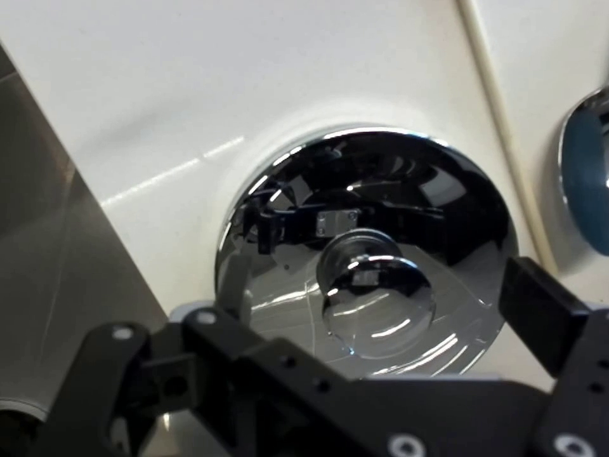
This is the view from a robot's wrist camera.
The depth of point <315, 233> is 7.6 in.
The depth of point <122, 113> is 7.2 in.
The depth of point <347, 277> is 7.8 in.
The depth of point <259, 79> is 7.2 in.
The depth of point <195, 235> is 7.9 in.
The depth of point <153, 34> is 6.9 in.
